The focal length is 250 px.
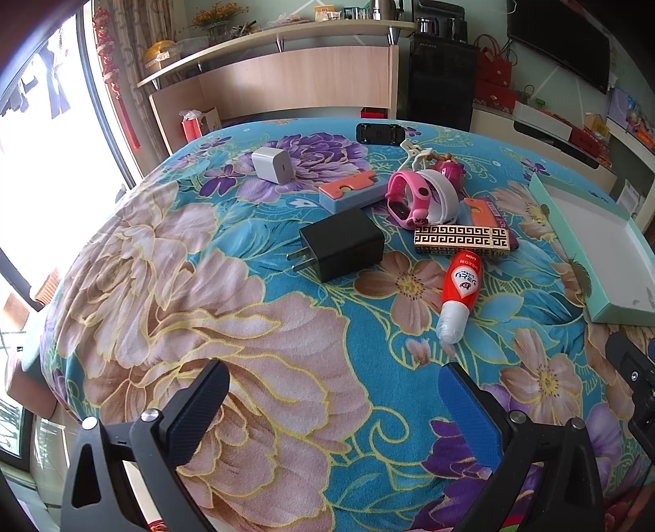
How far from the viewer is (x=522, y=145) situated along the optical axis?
94.7cm

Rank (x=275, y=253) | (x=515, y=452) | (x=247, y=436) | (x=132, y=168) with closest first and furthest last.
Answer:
(x=515, y=452), (x=247, y=436), (x=275, y=253), (x=132, y=168)

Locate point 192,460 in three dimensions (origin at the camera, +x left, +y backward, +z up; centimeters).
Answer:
(8.6, -11.1, -10.6)

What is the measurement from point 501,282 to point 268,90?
161.5 centimetres

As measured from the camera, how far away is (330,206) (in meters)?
0.226

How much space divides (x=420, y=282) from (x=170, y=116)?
5.175 ft

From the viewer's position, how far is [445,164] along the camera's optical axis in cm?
23.2

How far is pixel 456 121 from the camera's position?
97.5 centimetres

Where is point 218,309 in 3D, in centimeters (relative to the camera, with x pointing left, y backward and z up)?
(8.5, -17.5, -1.6)

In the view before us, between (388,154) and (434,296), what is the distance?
23.6 centimetres

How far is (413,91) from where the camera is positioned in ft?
2.972

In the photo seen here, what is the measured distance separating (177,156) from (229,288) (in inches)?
15.79

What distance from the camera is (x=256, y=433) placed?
123mm

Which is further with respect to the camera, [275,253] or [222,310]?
[275,253]

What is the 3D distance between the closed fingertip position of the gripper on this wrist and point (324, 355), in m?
0.021

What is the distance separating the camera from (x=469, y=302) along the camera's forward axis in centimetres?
14.8

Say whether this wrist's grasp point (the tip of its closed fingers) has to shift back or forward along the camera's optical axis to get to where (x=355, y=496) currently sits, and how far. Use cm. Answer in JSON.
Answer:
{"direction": "back", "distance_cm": 3.2}

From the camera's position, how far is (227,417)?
0.424 ft

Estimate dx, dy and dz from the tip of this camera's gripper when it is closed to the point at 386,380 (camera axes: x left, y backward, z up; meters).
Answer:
(-0.032, -0.008, -0.019)

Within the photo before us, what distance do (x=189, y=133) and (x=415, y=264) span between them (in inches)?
57.85

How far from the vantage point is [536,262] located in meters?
0.184

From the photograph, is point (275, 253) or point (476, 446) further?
point (275, 253)

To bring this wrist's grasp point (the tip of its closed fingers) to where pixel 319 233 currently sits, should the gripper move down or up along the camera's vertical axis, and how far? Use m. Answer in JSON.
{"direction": "up", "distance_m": 0.074}

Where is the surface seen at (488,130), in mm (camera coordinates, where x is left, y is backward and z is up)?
(-846, -964, 857)

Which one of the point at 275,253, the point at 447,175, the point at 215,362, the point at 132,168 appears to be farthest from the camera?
the point at 132,168

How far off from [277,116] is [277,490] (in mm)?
1896

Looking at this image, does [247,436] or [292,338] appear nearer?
[247,436]
